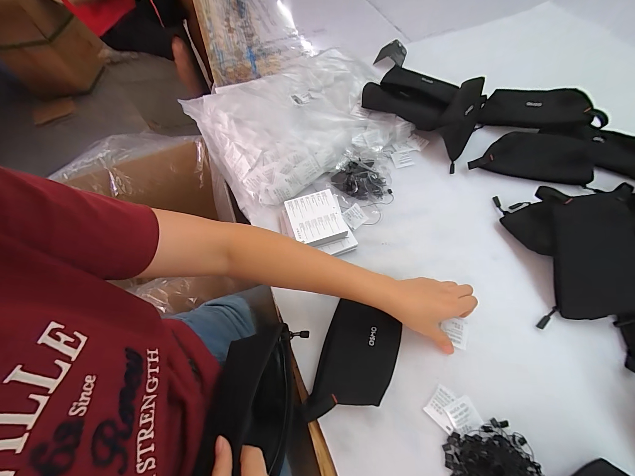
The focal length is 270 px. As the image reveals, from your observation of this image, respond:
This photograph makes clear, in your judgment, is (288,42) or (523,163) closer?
(523,163)

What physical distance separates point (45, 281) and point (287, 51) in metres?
0.93

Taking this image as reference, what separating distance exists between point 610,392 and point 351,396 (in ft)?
1.14

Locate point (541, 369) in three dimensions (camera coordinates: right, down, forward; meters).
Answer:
(0.315, 0.185, 0.386)

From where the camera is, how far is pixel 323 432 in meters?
0.36

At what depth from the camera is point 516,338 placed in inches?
16.04

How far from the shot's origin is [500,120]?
2.039ft

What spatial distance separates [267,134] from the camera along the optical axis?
559 millimetres

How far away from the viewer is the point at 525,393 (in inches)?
14.68

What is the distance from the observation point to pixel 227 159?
1.916ft

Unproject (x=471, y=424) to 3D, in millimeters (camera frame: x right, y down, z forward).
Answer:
(197, 239, 351)

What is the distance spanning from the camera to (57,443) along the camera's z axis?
18.3 cm

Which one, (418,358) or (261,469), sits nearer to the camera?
(261,469)

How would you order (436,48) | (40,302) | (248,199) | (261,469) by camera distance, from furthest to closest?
(436,48) → (248,199) → (261,469) → (40,302)

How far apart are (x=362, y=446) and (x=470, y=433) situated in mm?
137

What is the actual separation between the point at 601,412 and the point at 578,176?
0.41 metres

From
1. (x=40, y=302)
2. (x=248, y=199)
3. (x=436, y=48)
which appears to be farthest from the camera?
(x=436, y=48)

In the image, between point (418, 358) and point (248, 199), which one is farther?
point (248, 199)

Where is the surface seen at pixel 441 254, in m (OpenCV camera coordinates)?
(0.212, 0.028, 0.468)

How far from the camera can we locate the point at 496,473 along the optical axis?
0.31 m

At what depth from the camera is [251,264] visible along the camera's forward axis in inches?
12.90

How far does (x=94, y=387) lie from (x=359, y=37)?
3.957 ft
